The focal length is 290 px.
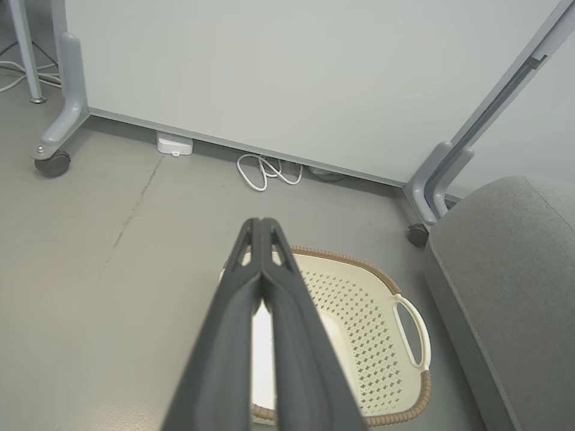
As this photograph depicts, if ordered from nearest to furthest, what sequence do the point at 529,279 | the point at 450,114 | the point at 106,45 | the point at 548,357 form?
the point at 548,357
the point at 529,279
the point at 106,45
the point at 450,114

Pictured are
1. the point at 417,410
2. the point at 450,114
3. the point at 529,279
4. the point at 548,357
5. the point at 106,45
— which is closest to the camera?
the point at 417,410

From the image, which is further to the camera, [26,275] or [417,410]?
[26,275]

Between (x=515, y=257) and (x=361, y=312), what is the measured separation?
26.4 centimetres

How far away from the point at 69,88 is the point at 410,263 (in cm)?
93.3

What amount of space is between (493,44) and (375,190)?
47.8 centimetres

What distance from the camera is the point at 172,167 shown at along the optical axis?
73.3 cm

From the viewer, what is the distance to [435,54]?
2.120 feet

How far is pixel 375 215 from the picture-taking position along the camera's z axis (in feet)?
2.91

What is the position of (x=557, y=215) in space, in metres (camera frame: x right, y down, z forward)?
(0.425, 0.000, 0.472)

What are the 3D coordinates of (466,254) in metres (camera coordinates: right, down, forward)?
(0.341, 0.073, 0.576)

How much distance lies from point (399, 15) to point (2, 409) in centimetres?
91.2

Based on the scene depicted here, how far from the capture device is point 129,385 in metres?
0.40

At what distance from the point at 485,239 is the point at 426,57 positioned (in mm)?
410

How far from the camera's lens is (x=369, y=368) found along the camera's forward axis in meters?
0.49

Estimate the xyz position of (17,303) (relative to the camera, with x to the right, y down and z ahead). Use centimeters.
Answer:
(-41.5, 13.7, 41.8)

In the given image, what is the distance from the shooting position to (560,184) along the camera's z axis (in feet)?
1.78

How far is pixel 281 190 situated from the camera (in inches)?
32.31

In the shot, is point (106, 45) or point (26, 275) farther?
point (106, 45)

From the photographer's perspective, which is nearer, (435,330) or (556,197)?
(556,197)

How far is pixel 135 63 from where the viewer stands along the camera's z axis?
2.002ft

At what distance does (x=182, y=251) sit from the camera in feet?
1.91

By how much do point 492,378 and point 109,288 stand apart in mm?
641
